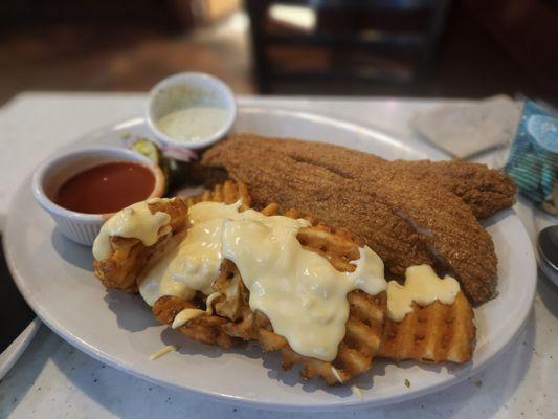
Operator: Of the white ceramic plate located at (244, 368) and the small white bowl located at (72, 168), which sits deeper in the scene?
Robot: The small white bowl.
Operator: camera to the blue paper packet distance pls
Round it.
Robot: 41 cm.
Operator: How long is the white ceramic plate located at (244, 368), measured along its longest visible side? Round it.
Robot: 28 cm.
